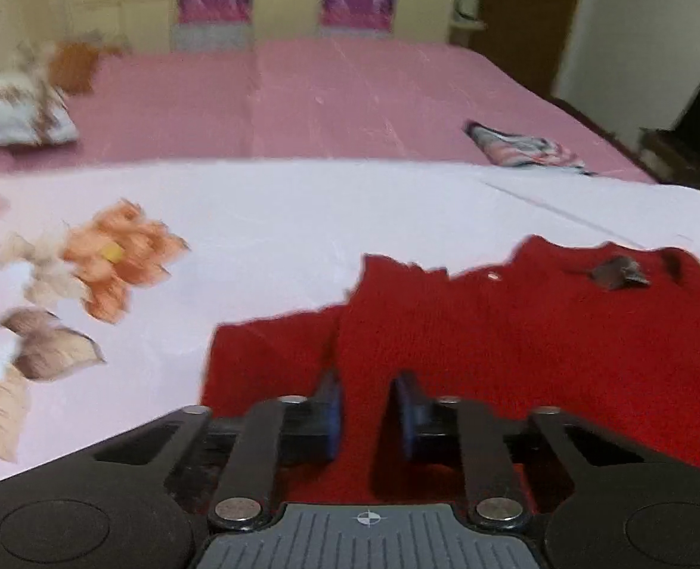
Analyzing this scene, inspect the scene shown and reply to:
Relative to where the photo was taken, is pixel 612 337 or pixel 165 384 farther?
pixel 612 337

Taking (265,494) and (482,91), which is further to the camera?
(482,91)

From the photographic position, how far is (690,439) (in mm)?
140

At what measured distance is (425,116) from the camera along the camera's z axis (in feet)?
3.292

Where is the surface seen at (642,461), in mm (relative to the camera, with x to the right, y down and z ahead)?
(55, 34, 67)

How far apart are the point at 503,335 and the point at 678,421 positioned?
92 millimetres

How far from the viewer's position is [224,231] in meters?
0.235

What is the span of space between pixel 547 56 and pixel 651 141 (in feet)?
4.482

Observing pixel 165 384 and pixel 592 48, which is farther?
pixel 592 48

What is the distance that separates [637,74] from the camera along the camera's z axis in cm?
222.3

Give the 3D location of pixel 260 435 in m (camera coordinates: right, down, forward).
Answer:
(-0.018, 0.030, 0.086)

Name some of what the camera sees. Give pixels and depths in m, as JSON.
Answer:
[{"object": "pale floral sheet", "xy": [262, 231], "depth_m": 0.240}, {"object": "pink bedspread", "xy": [340, 100], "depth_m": 1.013}, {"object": "folded striped garment", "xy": [525, 148], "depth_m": 0.910}, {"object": "red knitted garment", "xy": [578, 356], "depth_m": 0.173}]

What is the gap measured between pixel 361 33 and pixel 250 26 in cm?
58.8

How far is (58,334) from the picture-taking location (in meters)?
0.171

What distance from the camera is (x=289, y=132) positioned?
895 mm

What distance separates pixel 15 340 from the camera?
0.535 ft

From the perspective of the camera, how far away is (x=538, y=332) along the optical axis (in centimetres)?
18.5

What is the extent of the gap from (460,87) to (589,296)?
1.202 metres
